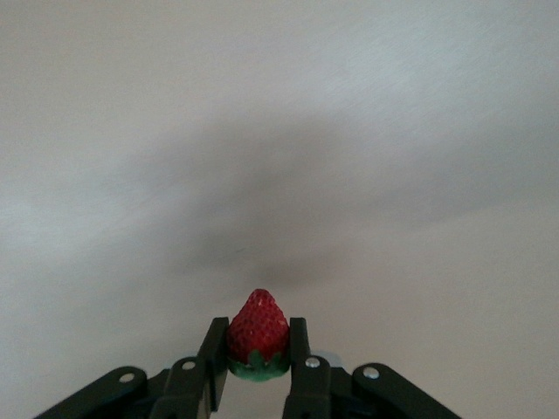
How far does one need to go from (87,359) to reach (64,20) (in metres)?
0.300

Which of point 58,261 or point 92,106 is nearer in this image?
point 92,106

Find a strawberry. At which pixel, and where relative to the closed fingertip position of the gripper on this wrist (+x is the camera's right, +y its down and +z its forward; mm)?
[258,331], offset (1, -10, -25)

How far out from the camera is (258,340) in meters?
0.136

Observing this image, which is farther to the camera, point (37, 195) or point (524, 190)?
point (37, 195)

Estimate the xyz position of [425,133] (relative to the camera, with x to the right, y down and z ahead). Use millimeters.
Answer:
(104, -56, 244)

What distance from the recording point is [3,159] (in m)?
0.282

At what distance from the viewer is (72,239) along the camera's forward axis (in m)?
0.296

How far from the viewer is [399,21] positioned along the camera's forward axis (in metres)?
0.227

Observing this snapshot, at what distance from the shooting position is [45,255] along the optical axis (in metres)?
0.303

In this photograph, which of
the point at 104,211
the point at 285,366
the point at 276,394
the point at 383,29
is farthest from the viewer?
the point at 276,394

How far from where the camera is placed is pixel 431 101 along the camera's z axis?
238 millimetres

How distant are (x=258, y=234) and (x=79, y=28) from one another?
0.672ft

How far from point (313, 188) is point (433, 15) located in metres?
0.142

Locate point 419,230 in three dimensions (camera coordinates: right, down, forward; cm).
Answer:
(10.8, 1.5, 26.3)

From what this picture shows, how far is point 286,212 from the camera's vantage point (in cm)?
27.0

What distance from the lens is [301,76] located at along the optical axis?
24.2cm

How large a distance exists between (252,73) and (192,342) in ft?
0.786
